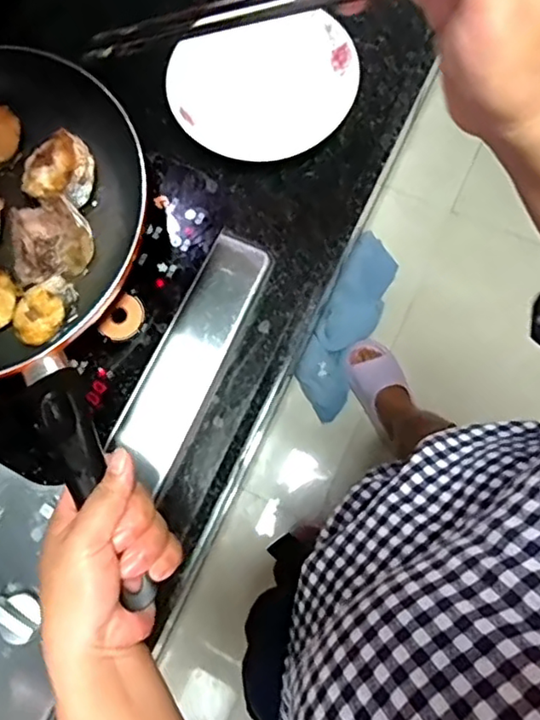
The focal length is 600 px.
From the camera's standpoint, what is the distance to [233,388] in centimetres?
57.6

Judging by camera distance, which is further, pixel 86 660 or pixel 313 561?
pixel 313 561

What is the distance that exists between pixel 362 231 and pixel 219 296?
912mm

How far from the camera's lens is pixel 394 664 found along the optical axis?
0.246 m

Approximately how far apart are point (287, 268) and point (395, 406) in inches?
29.73

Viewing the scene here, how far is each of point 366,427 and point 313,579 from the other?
976 millimetres

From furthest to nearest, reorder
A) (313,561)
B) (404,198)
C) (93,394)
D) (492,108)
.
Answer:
1. (404,198)
2. (93,394)
3. (313,561)
4. (492,108)

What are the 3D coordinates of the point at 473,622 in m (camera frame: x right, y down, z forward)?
(0.076, 0.099, 0.245)

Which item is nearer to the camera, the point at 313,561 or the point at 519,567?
the point at 519,567

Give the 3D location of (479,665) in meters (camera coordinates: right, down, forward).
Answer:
(0.073, 0.108, 0.231)

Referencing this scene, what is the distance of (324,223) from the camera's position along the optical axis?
61.2 centimetres

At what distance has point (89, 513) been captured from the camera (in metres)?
0.343

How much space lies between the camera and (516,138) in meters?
0.282

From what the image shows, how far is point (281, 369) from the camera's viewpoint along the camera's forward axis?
0.577 meters

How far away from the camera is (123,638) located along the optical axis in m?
0.336

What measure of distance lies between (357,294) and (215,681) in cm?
86.1

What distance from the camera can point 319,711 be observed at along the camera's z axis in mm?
256

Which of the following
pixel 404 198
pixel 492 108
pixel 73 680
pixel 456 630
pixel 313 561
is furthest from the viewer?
pixel 404 198

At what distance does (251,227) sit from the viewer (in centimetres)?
61.1

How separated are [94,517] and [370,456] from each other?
106.1cm

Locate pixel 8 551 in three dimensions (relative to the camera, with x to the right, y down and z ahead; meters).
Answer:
(-0.236, 0.171, 0.526)

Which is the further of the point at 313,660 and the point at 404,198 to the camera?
the point at 404,198

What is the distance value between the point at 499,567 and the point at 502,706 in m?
0.055
